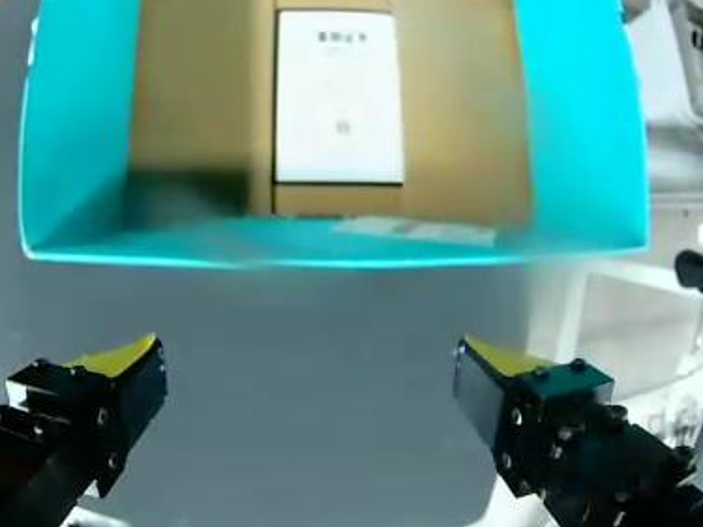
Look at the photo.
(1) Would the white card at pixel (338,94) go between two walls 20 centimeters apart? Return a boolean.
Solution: true
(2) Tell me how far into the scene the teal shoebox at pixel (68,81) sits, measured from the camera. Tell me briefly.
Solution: From the viewpoint of this photo, the teal shoebox at pixel (68,81) is 0.233 meters away.
